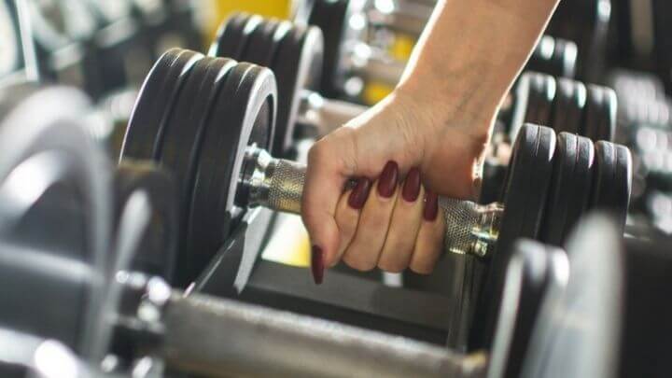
### So how long's the dumbbell seen at (278, 184) (cm)? Roughly is fine.
Looks like 28cm.

### Roughly how long would you say the rubber coated plate seen at (517, 217) is (cm)? Roughly is fine.
12cm or so.

### What is the real-world size of the knurled grip seen at (455, 213) at its longest (cm)? Roughly is fine.
Approximately 14cm.

